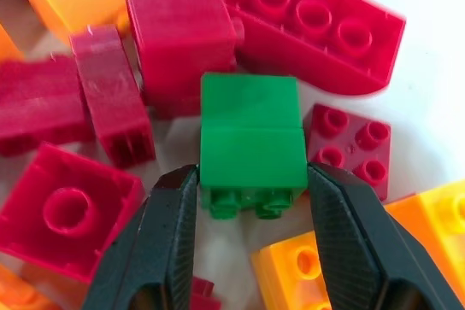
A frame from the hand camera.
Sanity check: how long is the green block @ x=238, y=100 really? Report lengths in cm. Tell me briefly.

Measured end to end, the green block @ x=238, y=100 is approximately 2.9 cm.

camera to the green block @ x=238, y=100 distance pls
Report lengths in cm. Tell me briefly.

Along the camera's viewing axis, the green block @ x=238, y=100 is 10.1 cm out.

